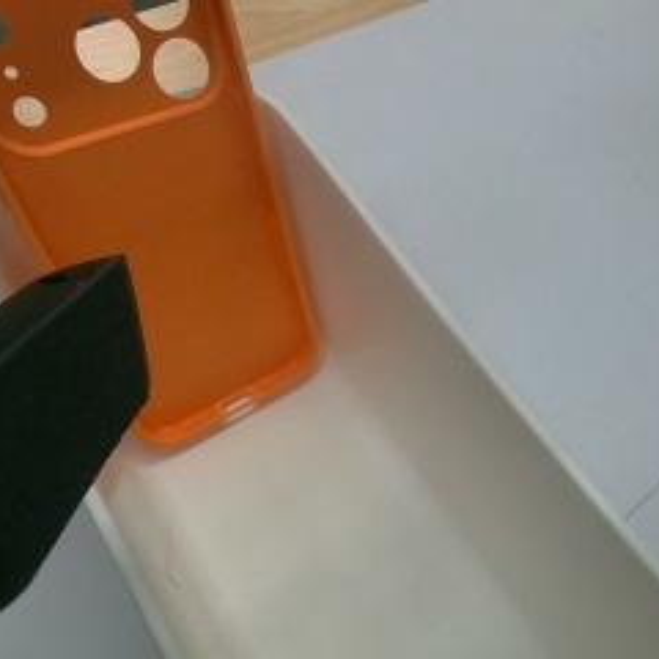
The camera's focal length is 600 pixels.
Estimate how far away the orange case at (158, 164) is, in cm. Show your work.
Actual span ~ 7.5 cm
Opposite edges: (26, 232), (253, 116)
Apparent span = sqrt((253 - 26)**2 + (232 - 116)**2) = 255 px
Distance from the camera = focal length * actual span / apparent span = 600 * 7.5 / 255 = 17.6 cm
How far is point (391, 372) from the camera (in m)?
0.202
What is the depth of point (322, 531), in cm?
21.3
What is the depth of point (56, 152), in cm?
16.4
